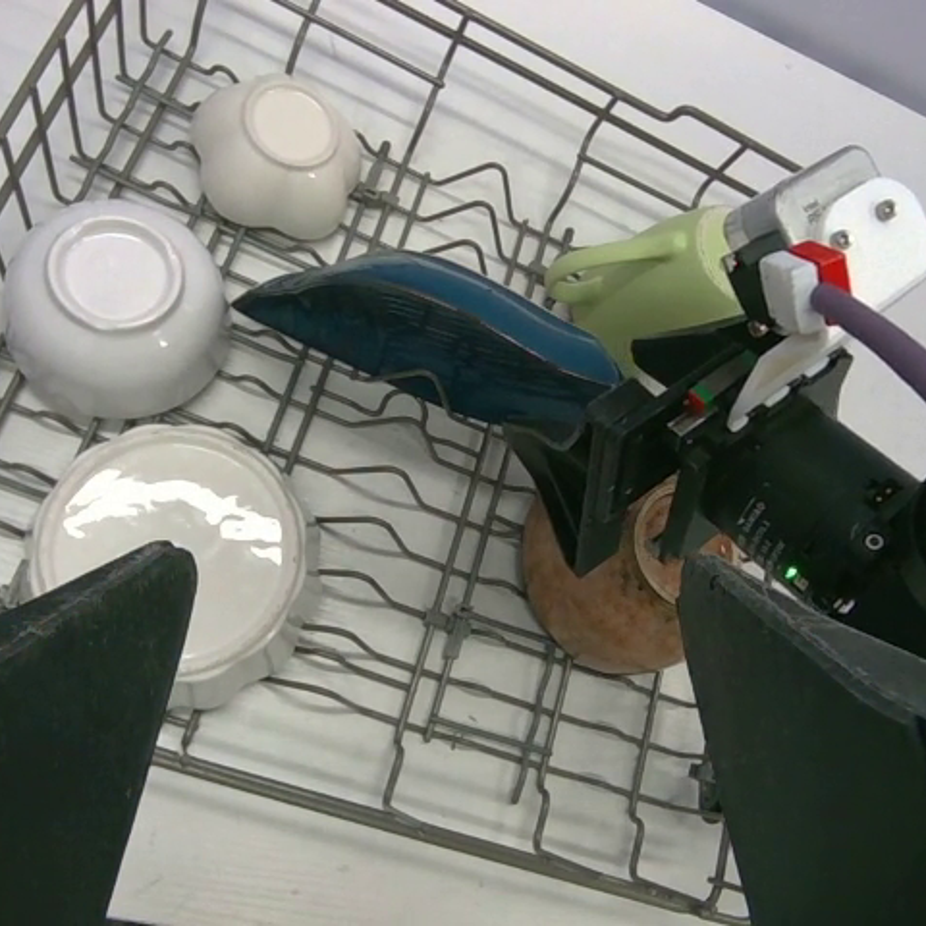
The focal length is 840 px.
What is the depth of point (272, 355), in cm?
46.7
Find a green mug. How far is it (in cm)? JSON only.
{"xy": [643, 288], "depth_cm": 47.0}
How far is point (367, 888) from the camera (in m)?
0.41
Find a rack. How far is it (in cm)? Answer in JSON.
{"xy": [433, 728], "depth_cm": 43.9}
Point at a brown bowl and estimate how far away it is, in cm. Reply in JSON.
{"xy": [604, 612], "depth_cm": 42.8}
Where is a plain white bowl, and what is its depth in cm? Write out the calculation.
Pixel: (280, 155)
Endpoints: (192, 131), (360, 174)
Size in the image = sqrt((360 - 192)^2 + (174 - 131)^2) = 173 px
Actual size ≈ 9.4 cm
Distance = focal length * actual size / size in the image = 840 * 9.4 / 173 = 45.6 cm
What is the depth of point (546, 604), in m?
0.45
